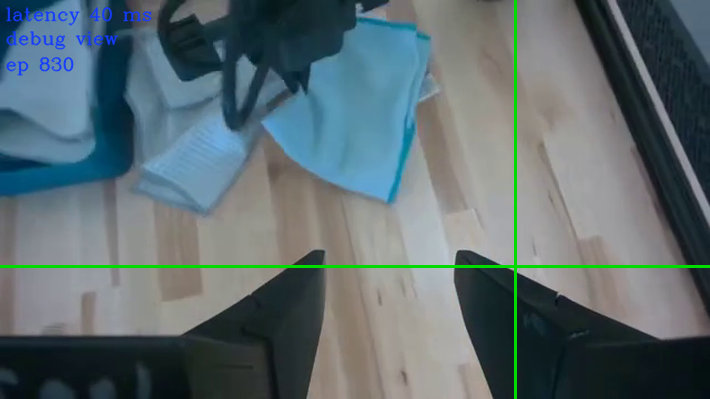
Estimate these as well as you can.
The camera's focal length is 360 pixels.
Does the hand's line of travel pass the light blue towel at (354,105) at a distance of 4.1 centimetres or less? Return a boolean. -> true
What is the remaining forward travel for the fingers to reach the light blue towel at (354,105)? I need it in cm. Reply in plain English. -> Ignoring sideways offset, the light blue towel at (354,105) is ahead of the fingertips along the gripper's pointing direction by 31.6 centimetres.
